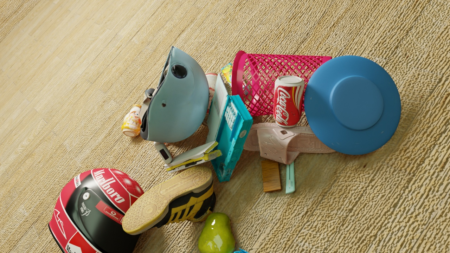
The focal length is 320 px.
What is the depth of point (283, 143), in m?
0.72
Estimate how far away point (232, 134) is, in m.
0.80
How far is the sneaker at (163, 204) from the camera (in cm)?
78.9
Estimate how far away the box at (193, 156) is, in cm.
84.6
